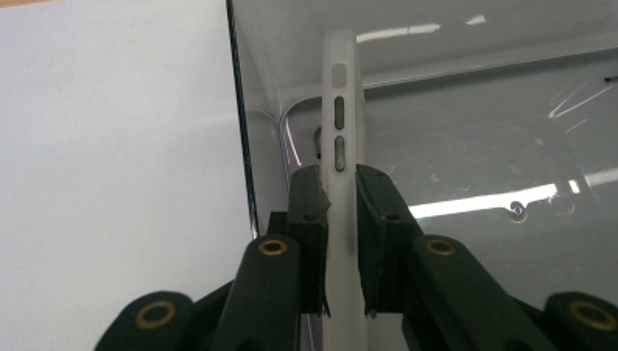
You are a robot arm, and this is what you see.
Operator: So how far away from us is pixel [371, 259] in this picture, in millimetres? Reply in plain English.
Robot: The camera is separated from pixel [371, 259] by 82 mm.
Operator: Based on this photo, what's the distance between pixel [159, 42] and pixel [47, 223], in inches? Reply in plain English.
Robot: A string stretched from pixel [159, 42] to pixel [47, 223] would measure 4.9 in.
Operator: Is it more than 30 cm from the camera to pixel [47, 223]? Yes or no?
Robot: no
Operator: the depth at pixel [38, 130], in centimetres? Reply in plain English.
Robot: The depth of pixel [38, 130] is 19.5 cm.
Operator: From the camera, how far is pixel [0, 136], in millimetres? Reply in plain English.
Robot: The estimated depth of pixel [0, 136] from the camera is 194 mm.
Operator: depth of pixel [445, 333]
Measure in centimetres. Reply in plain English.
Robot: The distance between the lens and pixel [445, 333] is 5.6 cm.
